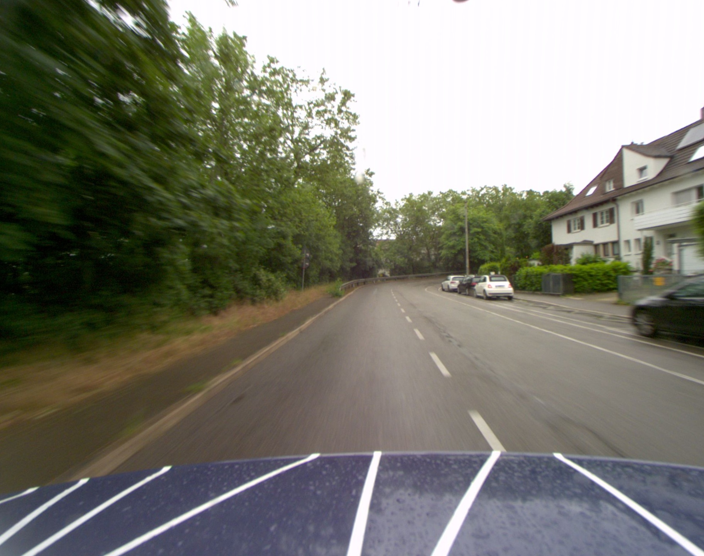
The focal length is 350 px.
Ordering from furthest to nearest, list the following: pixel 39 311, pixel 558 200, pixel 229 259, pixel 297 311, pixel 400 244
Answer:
pixel 400 244 → pixel 558 200 → pixel 297 311 → pixel 229 259 → pixel 39 311

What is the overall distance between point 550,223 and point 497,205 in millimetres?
30766

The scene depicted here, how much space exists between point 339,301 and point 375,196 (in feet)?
104

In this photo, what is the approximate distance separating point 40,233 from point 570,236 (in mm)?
37478

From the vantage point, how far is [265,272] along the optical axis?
18.5m

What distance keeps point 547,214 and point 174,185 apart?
41623 millimetres

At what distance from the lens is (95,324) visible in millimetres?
6914

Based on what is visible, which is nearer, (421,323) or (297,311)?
(421,323)

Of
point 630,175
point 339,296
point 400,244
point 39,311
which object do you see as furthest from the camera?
point 400,244

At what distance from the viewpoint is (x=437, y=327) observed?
1065cm

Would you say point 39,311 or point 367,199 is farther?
point 367,199

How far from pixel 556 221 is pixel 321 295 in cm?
2630

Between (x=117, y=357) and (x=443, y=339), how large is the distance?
6821mm

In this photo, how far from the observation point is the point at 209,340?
7970mm

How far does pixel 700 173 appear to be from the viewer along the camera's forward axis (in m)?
19.1

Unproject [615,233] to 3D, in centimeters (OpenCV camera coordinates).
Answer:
(2118, -358, 2654)

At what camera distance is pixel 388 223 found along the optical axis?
67722 millimetres

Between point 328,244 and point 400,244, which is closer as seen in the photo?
point 328,244

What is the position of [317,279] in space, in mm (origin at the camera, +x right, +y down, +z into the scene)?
(-3224, 143, 35165)

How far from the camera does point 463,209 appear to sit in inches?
1754

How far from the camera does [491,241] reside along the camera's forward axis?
153 feet

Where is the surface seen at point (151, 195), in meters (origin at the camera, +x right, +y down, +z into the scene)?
(-2.85, -1.19, 5.30)

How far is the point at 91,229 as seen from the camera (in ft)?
23.5
